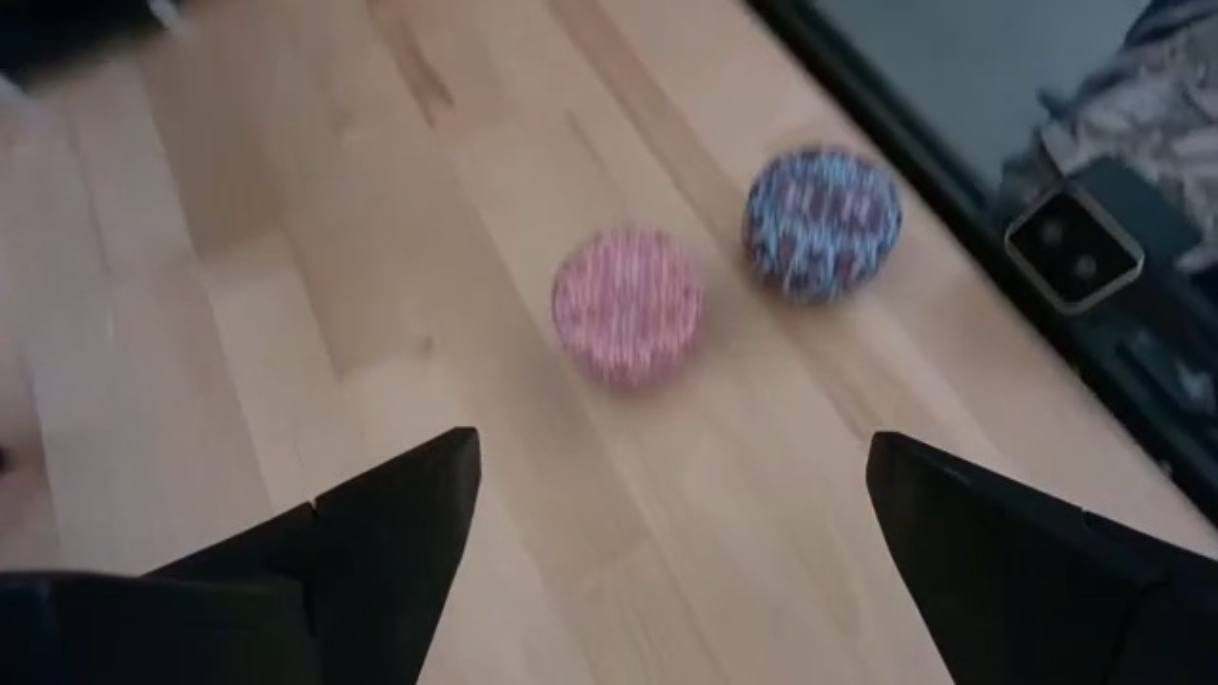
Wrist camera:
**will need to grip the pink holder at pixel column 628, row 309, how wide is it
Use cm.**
Around 6.1 centimetres.

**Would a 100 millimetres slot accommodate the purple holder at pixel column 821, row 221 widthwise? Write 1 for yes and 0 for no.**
1

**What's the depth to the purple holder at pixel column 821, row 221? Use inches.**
Around 9.7 inches.

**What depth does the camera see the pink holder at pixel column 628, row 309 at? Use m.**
Around 0.247 metres.

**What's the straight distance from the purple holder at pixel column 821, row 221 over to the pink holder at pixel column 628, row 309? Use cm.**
Around 8.5 centimetres.

